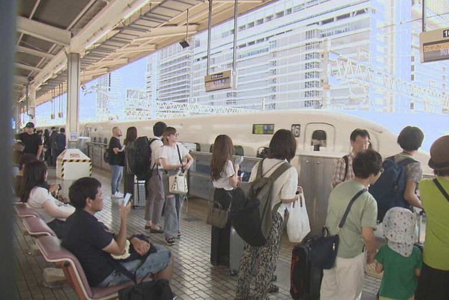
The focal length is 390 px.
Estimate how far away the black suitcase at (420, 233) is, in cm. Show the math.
Edges: (421, 210), (420, 250)
True size ≈ 34.4 cm
Size in pixels = √((421 - 420)² + (250 - 210)²) = 40 px
Depth = focal length × true size / size in pixels = 390 × 34.4 / 40 = 335.4 cm
